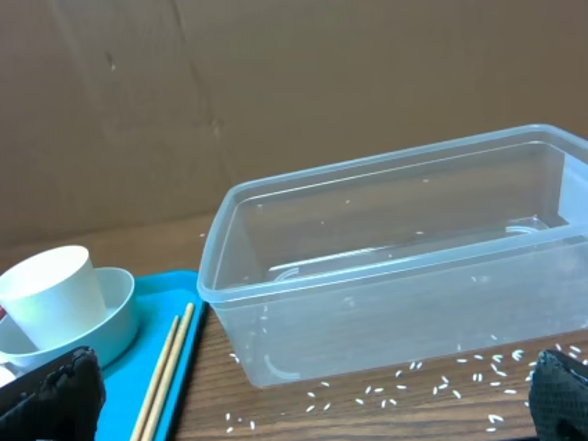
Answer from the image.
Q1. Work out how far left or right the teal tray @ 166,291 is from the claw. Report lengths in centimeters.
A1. 16.0 cm to the left.

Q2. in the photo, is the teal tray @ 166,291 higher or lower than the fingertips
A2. Higher.

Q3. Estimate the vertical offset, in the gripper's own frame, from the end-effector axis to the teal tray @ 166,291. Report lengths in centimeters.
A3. 20.9 cm down.

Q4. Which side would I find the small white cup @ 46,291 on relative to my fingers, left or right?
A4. Left.

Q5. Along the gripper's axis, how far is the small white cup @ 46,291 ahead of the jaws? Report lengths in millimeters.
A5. About 220 mm.

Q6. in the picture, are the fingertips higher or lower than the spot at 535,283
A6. Lower.

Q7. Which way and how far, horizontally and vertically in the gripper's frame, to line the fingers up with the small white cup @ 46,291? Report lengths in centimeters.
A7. 21.4 cm to the left; 13.5 cm down.

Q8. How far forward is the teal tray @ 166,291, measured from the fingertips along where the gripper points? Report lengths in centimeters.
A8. About 32.7 cm.

